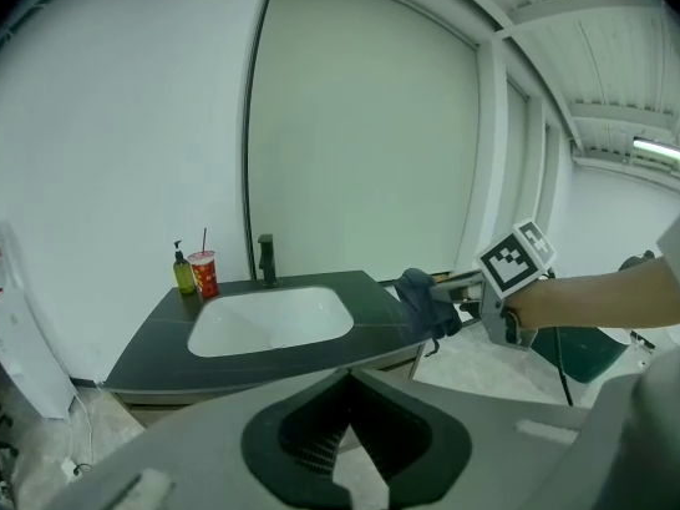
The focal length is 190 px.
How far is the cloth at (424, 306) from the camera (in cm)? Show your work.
True size ≈ 13.4 cm
Edge pixels: (401, 276), (447, 336)
Size in pixels = √((447 − 401)² + (336 − 276)²) = 76 px
Depth = focal length × true size ÷ size in pixels = 190 × 13.4 ÷ 76 = 33.5 cm
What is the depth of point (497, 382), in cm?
103.5
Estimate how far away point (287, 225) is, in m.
0.886
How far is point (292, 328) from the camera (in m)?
0.577
